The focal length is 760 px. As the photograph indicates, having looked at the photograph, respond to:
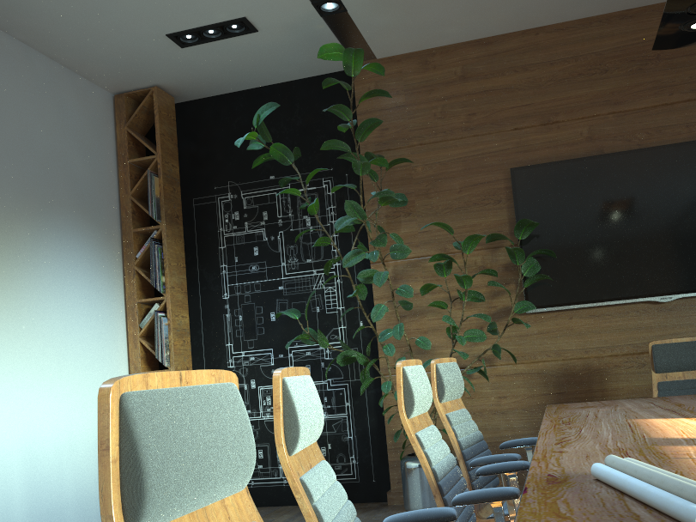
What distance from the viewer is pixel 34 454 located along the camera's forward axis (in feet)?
17.0

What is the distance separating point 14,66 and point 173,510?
5.31 metres

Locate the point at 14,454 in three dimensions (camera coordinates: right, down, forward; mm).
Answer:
(-2220, 1287, 5001)

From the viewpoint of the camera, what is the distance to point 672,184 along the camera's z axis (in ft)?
18.8

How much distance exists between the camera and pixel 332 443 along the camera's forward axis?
638 cm

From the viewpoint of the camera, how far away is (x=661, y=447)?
2210mm

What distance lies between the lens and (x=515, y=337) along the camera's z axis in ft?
19.6

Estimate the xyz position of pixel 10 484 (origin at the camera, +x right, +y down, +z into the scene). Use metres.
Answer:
(-2.21, 1.47, 4.93)

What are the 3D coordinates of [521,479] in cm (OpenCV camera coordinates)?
(135, 170, 584)

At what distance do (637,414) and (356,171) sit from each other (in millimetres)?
2422

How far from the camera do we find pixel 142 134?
6.95 m

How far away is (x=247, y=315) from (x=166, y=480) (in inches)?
227

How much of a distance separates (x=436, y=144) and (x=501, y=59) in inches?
33.7

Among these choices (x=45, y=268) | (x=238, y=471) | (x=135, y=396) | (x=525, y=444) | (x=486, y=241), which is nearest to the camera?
(x=135, y=396)

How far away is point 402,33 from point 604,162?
6.16 feet

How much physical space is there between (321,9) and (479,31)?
1386 millimetres

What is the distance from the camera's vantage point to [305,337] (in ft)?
19.5

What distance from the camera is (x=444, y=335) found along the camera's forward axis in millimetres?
6129

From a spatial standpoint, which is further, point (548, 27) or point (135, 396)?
point (548, 27)

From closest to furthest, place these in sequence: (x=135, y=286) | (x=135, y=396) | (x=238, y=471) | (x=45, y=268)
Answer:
(x=135, y=396) → (x=238, y=471) → (x=45, y=268) → (x=135, y=286)

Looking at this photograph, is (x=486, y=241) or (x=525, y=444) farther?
(x=486, y=241)

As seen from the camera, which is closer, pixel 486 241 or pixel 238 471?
pixel 238 471

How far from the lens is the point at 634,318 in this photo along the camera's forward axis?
5.76 meters
